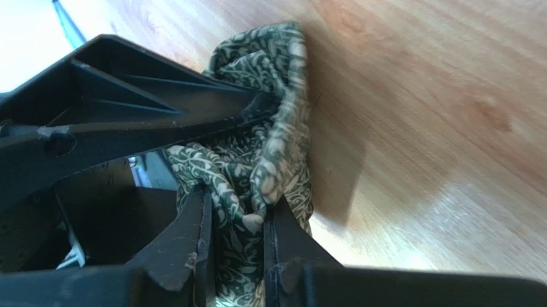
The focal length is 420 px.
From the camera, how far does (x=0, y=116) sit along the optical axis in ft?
0.411

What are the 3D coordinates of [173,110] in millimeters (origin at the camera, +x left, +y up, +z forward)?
(36, 15, 146)

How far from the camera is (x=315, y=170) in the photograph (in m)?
0.174

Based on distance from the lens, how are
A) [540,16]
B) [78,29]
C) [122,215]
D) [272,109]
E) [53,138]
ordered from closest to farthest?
[540,16]
[53,138]
[272,109]
[122,215]
[78,29]

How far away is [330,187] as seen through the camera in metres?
0.169

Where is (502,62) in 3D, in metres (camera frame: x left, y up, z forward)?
(-0.047, 0.019, 0.087)

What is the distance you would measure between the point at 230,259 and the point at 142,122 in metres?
0.055

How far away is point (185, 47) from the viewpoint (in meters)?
0.243

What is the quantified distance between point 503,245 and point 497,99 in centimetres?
4.0

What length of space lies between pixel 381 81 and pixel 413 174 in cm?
2.9

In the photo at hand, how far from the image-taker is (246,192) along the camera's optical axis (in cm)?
12.5

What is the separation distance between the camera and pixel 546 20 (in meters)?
0.077

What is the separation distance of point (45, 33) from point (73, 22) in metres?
0.170

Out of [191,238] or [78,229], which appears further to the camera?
[78,229]

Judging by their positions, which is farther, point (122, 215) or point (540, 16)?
point (122, 215)

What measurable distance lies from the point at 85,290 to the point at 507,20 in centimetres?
8.7

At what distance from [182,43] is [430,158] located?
175 millimetres

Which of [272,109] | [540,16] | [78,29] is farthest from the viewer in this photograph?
[78,29]

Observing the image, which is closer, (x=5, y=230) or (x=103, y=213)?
(x=5, y=230)

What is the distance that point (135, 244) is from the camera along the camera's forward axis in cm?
18.4

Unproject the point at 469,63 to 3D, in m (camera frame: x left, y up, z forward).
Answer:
(-0.043, 0.020, 0.093)

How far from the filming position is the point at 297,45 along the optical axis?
0.138 meters

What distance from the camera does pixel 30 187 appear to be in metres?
0.121
